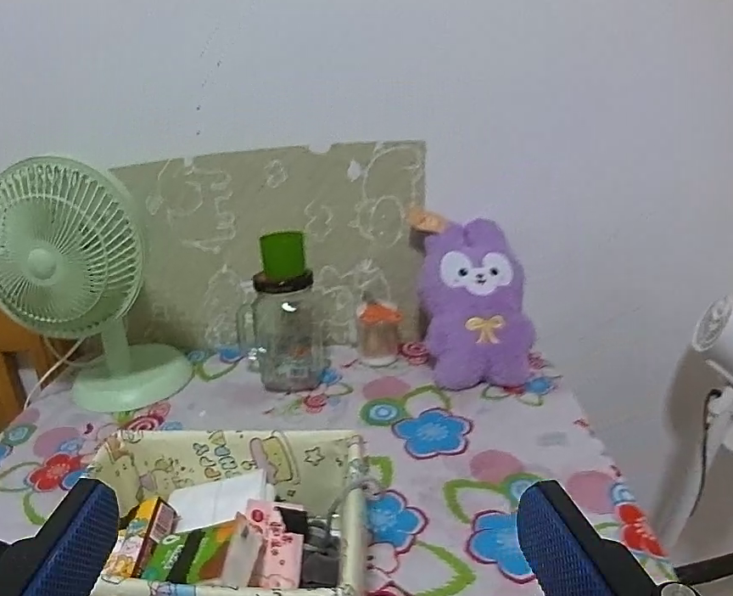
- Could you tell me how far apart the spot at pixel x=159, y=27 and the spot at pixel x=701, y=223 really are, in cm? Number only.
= 84.7
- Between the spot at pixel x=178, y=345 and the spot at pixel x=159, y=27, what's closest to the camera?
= spot at pixel x=159, y=27
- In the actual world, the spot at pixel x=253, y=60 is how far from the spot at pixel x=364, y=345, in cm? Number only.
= 40.7
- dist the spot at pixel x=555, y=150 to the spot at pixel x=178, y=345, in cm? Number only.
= 61.9
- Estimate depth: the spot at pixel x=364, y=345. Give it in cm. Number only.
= 68.0
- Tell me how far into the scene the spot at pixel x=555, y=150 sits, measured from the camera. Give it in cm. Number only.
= 67.4
